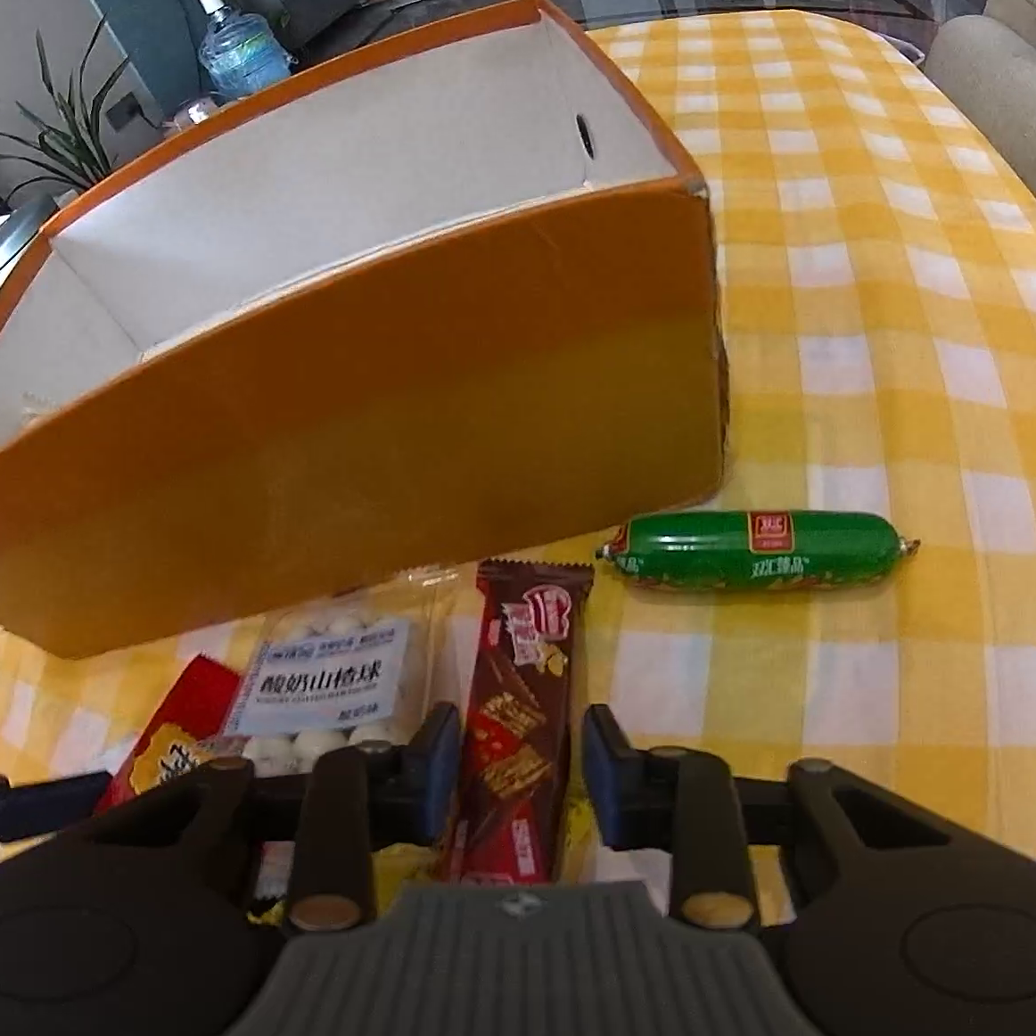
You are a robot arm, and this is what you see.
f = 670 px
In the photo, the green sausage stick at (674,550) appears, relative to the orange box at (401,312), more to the right.
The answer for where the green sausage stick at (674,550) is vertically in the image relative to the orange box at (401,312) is down.
